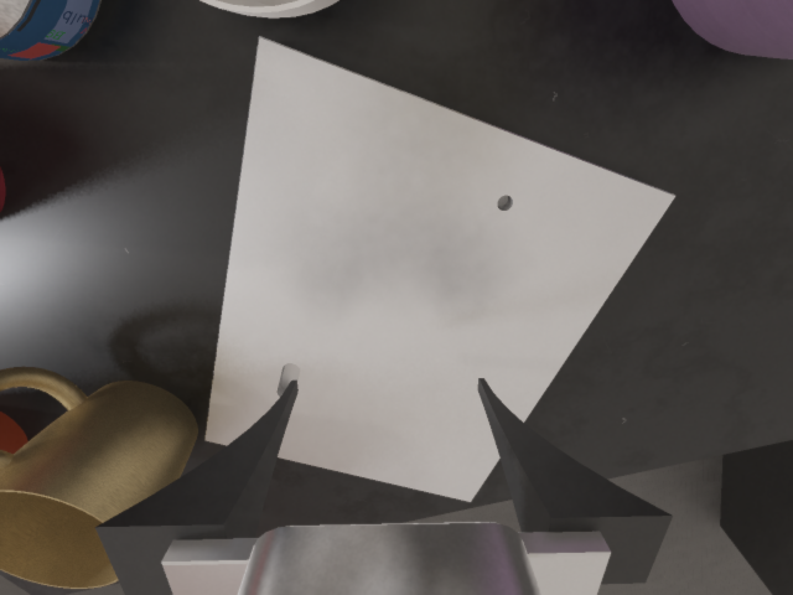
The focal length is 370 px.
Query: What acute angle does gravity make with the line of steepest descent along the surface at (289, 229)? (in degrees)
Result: 90 deg.
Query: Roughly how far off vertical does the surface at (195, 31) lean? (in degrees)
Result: 90 deg.
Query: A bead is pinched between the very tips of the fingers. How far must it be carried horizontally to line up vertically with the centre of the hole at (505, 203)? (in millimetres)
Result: 87mm.
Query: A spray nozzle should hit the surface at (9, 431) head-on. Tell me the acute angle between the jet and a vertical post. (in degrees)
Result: 90 deg.
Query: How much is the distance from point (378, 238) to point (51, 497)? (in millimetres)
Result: 173mm.
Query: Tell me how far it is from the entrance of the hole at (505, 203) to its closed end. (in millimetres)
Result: 8mm.
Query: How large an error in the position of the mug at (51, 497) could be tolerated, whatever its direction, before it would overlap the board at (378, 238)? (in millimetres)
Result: 9mm.
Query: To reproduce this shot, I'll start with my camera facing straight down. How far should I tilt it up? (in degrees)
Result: 27 deg.
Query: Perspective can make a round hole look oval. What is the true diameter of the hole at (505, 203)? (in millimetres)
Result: 7mm.
